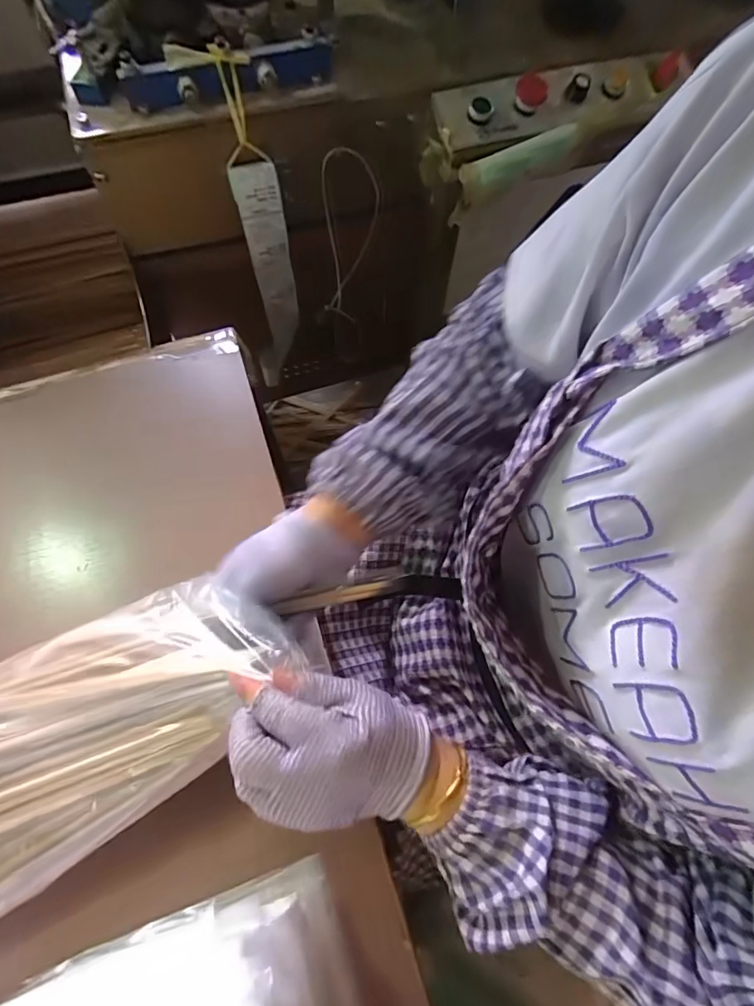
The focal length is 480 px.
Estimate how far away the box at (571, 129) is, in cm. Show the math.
Endpoints: (420, 168), (692, 66)
True size ≈ 37.1 cm
Size in pixels = √((692 − 420)² + (168 − 66)²) = 290 px
Distance = focal length × true size / size in pixels = 480 × 37.1 / 290 = 61.4 cm
